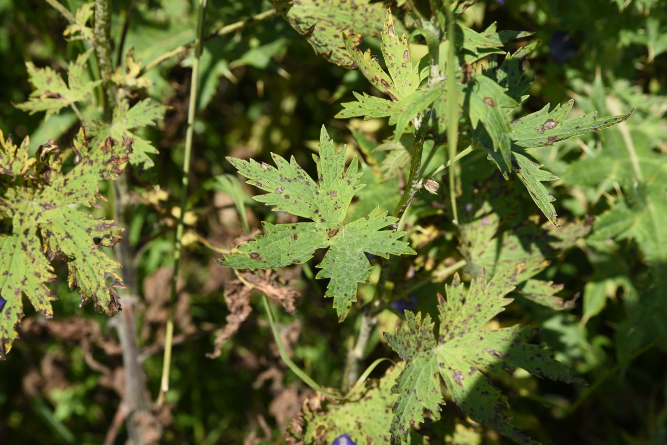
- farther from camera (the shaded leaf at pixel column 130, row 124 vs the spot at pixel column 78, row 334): the spot at pixel column 78, row 334
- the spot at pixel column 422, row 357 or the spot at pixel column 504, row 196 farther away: the spot at pixel column 504, row 196
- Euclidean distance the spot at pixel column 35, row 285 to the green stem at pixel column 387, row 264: 17.2 centimeters
